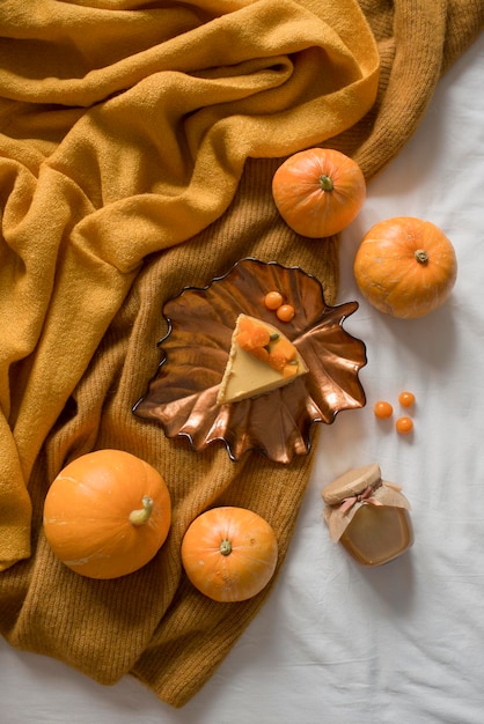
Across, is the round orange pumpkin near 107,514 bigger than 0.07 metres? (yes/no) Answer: yes
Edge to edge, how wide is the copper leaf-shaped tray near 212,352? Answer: 0.27 metres
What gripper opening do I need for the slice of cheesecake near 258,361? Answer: 0.08 metres
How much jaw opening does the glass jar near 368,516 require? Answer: 0.10 metres
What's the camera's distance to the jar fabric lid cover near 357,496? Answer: 1.25 metres
